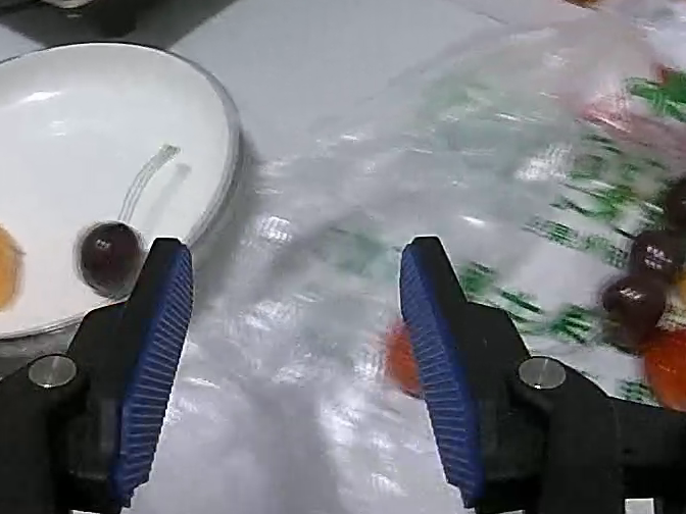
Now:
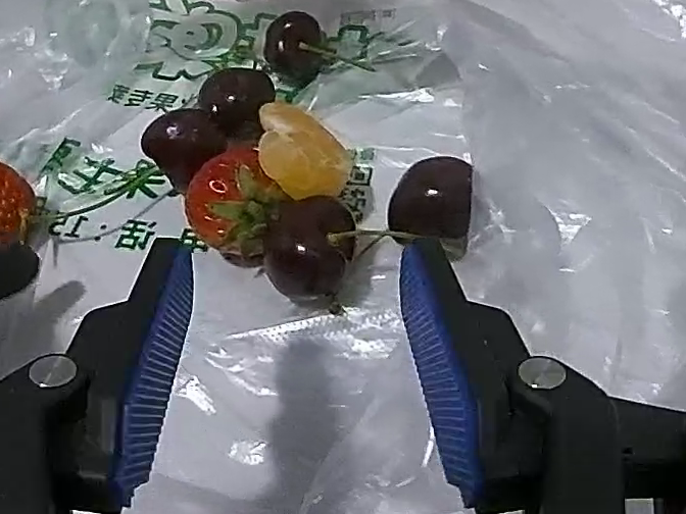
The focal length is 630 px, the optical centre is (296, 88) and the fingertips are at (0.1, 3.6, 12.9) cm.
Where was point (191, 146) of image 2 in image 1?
[651, 310]
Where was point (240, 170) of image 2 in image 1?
out of view
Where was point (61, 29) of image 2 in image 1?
[446, 126]
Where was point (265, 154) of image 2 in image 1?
out of view
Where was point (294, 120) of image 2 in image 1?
out of view
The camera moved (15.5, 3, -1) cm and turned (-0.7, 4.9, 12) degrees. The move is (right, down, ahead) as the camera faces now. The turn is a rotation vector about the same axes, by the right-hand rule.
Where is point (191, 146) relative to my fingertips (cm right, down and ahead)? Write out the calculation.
Same point in image 1: (651, 310)
Lens distortion: too large to triangulate
Depth by eye ≈ 20.6 cm
Right of the camera = (x - centre x) × depth / focal length = (191 - 296) × 20.6 / 630 = -3.4 cm
Down from the camera = (y - centre y) × depth / focal length = (146 - 88) × 20.6 / 630 = 1.9 cm
Offset = (right, down, depth) - fingertips = (-3.4, 1.9, 20.6) - (0.1, 3.6, 12.9) = (-3.5, -1.7, 7.7) cm
Between the fingers? no
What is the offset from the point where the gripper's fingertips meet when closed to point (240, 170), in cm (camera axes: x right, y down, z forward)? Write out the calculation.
Same point in image 1: out of view, so can't triangulate
Depth by eye ≈ 17.9 cm
Right of the camera = (x - centre x) × depth / focal length = (240 - 296) × 17.9 / 630 = -1.6 cm
Down from the camera = (y - centre y) × depth / focal length = (170 - 88) × 17.9 / 630 = 2.3 cm
Offset = (right, down, depth) - fingertips = (-1.6, 2.3, 17.9) - (0.1, 3.6, 12.9) = (-1.7, -1.3, 5.0) cm
Between the fingers? no
